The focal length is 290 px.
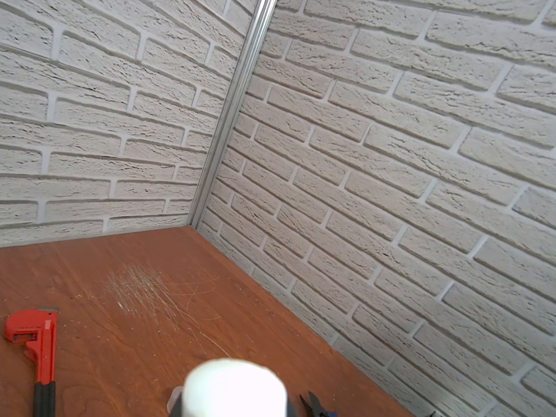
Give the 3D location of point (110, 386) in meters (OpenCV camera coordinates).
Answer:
(-0.219, 0.218, 0.331)

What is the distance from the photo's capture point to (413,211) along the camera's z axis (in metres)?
0.61

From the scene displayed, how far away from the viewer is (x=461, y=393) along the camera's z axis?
589 mm

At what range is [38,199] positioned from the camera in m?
0.49

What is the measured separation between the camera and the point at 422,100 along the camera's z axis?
0.60 m

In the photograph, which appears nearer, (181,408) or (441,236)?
(181,408)

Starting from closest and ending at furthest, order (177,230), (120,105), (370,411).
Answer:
(370,411), (120,105), (177,230)

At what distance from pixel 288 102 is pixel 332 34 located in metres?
0.15

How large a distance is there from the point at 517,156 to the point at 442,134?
0.11m

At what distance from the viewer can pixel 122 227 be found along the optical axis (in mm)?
681

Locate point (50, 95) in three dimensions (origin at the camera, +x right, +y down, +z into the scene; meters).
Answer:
(-0.384, -0.179, 0.452)

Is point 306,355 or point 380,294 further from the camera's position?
point 380,294

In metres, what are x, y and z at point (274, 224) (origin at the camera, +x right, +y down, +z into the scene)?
(-0.014, 0.043, 0.763)

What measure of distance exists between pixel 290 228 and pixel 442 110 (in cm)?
36.7

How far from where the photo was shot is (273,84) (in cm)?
75.1

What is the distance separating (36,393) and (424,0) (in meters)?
0.81

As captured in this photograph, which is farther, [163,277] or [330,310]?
[330,310]

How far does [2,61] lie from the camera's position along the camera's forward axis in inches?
15.17

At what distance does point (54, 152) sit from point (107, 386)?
0.40m

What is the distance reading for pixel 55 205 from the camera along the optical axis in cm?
52.4

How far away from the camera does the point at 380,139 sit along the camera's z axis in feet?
2.09

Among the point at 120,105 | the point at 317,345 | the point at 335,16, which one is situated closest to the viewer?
the point at 120,105

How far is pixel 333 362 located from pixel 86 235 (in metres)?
0.60
